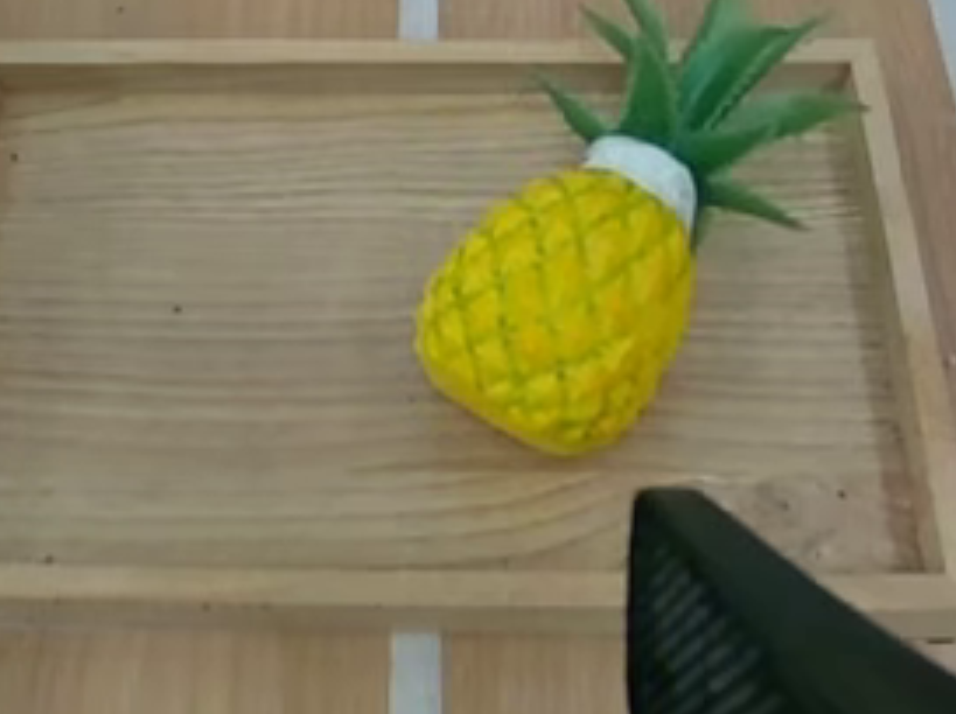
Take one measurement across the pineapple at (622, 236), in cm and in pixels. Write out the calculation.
Physical span: about 11.5 cm
Edge pixels: (511, 432), (747, 19)
Span in the image = sqrt((747 - 511)^2 + (432 - 19)^2) = 476 px
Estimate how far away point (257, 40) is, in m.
0.421
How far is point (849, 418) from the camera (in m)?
0.341
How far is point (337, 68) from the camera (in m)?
0.388
